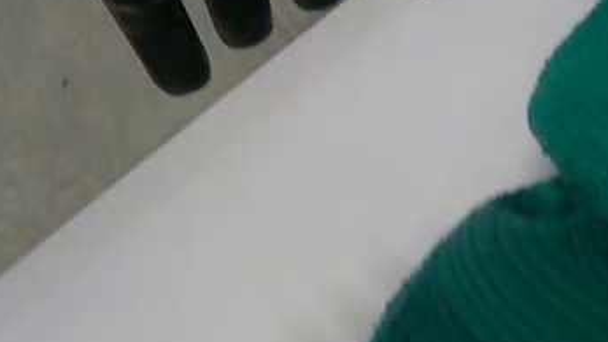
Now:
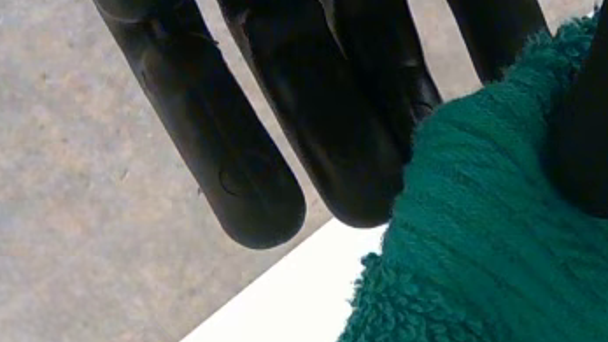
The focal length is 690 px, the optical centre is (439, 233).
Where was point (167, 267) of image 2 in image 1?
[37, 160]
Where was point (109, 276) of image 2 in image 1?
out of view
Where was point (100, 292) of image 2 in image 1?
out of view
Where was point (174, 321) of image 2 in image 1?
[48, 214]
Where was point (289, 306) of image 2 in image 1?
[159, 192]
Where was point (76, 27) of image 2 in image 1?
out of view
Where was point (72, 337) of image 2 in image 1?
out of view
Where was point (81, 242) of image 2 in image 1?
out of view
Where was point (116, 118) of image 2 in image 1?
out of view
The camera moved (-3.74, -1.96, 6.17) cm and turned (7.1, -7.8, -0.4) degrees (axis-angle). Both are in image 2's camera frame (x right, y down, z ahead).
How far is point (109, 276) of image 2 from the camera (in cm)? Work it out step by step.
Match in image 1: out of view, so can't triangulate
Depth ≈ 62.3 cm
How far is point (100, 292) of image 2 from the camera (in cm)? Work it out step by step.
Match in image 1: out of view, so can't triangulate
Depth ≈ 62.2 cm
